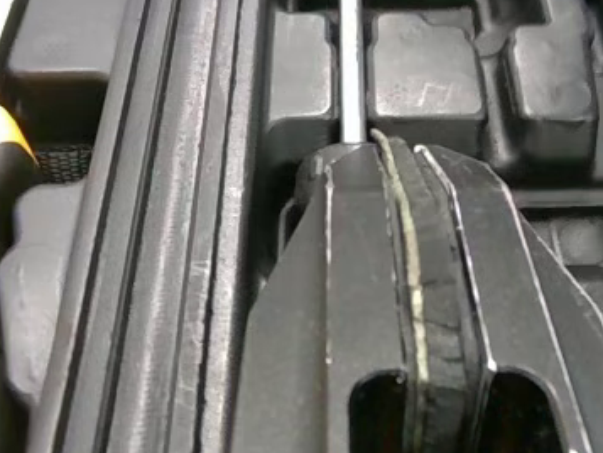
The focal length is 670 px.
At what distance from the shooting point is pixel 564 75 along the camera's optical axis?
11.6 cm

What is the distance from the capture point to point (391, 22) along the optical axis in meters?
0.125

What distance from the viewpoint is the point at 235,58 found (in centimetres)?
11.5

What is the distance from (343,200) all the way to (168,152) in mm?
41

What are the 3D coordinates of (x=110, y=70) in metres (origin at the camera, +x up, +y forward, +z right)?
(0.027, 0.116, -0.032)

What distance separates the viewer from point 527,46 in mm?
120

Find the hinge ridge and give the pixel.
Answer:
(190, 136)

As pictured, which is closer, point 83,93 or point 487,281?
point 487,281

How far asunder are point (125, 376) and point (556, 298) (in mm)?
54

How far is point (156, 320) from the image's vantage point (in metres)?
0.090

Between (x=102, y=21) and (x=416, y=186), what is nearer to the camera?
(x=416, y=186)

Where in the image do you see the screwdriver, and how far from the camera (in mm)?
(350, 0), 131 mm

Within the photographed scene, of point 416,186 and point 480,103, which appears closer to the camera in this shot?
point 416,186

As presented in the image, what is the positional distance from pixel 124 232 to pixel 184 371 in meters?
0.024

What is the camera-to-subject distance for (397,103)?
0.114m

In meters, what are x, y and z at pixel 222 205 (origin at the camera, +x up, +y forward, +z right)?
(0.003, 0.099, -0.012)

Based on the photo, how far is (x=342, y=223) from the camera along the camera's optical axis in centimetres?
6.9

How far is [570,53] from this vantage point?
0.119m

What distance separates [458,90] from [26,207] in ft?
0.240
